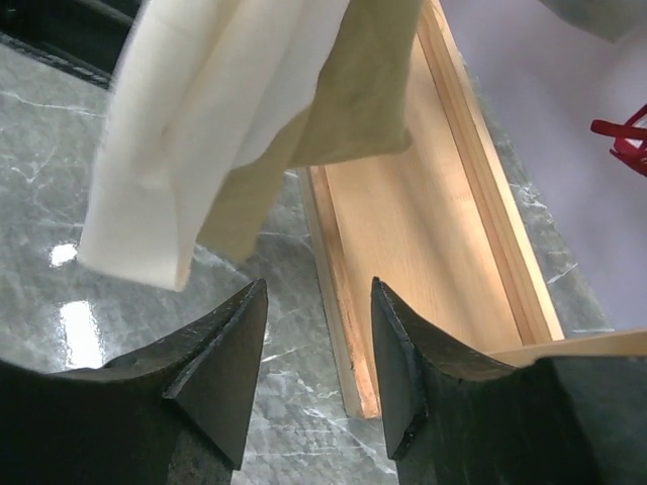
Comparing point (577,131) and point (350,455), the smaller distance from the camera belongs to point (350,455).
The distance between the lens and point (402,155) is 50.7 cm.
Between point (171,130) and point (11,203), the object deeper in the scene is point (11,203).
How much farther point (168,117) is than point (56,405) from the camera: 10.6 cm.
